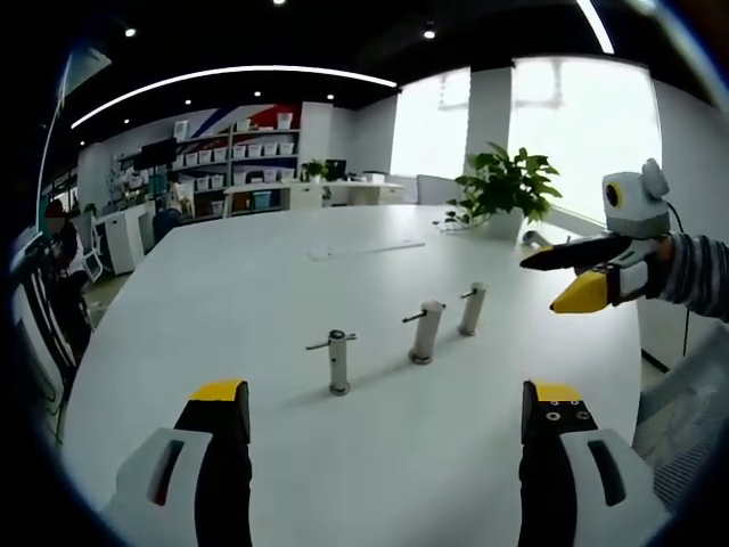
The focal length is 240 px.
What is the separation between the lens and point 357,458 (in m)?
0.135

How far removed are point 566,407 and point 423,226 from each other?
0.784 m

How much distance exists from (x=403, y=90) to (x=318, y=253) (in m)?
4.650

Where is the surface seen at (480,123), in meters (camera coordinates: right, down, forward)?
(1.224, -1.905, 2.331)

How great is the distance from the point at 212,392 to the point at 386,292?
303mm

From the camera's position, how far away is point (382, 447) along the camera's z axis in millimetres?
146

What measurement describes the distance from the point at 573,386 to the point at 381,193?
328.3cm

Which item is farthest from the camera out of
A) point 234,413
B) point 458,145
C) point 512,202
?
point 458,145

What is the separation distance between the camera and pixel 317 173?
296.2 centimetres

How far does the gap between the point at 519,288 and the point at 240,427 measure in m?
0.474

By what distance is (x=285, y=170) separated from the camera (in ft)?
14.113

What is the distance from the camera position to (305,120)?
4.228 metres

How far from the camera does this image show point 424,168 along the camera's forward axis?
3.531 metres

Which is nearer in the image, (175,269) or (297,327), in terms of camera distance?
(297,327)

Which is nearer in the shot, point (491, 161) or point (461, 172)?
point (491, 161)

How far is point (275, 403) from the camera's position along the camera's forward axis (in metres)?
0.169

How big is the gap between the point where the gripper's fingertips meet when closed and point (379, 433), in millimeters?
72

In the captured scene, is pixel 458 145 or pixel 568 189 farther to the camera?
pixel 458 145

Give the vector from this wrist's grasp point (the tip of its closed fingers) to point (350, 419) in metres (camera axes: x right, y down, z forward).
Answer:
(-0.027, 0.052, 0.051)

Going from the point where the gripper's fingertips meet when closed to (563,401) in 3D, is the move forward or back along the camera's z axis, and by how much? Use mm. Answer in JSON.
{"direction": "back", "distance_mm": 48}

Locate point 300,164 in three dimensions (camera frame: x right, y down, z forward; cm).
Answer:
(-166.8, -238.9, 444.7)

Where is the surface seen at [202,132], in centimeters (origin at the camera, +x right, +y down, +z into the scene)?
(-365.8, -301.0, 325.3)

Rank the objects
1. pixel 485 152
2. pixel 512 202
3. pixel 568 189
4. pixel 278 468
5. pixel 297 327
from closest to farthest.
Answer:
pixel 278 468 → pixel 297 327 → pixel 512 202 → pixel 568 189 → pixel 485 152

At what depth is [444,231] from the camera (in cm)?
76.5

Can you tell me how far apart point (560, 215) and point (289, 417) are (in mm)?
2629

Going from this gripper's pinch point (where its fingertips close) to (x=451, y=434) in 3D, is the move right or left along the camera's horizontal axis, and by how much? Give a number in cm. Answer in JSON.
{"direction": "right", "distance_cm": 5.3}

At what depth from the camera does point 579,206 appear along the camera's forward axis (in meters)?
1.675
